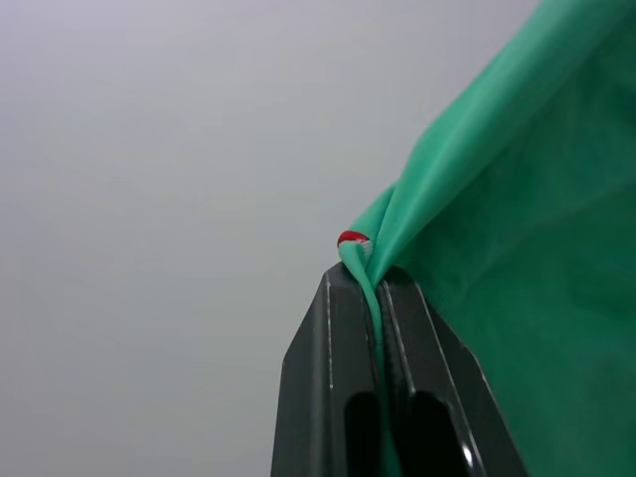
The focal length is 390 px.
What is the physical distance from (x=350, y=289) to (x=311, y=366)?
1.7cm

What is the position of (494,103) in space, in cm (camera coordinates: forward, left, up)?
(7.9, -3.7, 2.7)

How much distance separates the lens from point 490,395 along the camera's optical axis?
0.203ft

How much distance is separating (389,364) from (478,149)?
0.159 feet

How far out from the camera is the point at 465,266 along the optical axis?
101mm

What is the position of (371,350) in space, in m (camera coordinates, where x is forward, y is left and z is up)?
(0.067, -0.009, -0.020)

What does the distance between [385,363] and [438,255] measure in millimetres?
37

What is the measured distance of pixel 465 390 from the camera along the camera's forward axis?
0.062 m

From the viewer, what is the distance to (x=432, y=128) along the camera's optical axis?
0.089 metres

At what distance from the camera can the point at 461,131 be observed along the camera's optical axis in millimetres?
80

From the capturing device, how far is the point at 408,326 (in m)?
0.070

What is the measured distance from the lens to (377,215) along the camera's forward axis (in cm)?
9.5

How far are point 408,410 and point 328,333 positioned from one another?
0.058ft

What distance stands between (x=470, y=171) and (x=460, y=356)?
0.131 feet

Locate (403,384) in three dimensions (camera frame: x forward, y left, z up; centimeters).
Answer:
(6.2, -1.4, -2.4)

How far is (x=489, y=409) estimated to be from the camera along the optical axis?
0.197 feet

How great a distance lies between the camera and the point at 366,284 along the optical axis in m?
0.077

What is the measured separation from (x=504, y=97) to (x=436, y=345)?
52 mm
